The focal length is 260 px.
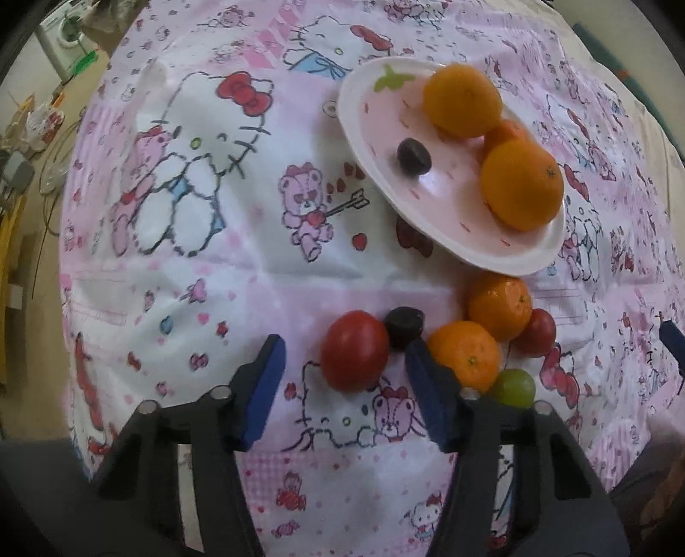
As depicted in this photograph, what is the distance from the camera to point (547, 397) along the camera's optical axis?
13.5 cm

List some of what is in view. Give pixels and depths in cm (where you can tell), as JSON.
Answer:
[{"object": "pink cartoon-print cloth", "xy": [192, 214], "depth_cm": 11.6}, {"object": "washing machine", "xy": [64, 30]}, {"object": "pink plate", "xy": [492, 253]}, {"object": "red tomato", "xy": [355, 349], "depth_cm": 11.1}, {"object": "small red fruit", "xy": [539, 332], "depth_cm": 13.1}, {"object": "green grape", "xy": [513, 387], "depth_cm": 12.2}]

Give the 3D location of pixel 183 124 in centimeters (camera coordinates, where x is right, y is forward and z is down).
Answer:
(-10.1, 12.3, -9.4)

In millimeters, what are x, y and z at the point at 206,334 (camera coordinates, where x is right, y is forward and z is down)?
(-63, 107, 27)

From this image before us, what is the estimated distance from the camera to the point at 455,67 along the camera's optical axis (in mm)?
139

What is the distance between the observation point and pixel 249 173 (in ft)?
0.42

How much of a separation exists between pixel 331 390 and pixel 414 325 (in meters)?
0.05

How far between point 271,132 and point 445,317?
0.15 meters

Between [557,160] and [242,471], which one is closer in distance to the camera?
[242,471]

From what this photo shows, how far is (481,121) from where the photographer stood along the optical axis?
0.15 m

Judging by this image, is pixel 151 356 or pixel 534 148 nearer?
pixel 151 356

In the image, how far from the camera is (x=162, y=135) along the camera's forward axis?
119 millimetres

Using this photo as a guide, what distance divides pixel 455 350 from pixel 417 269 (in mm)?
51

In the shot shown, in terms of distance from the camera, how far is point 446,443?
0.06 metres

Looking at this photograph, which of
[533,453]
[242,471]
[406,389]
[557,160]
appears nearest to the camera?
[533,453]

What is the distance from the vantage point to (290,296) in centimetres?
12.8

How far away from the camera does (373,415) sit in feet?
0.39

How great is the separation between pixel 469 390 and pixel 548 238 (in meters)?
0.15
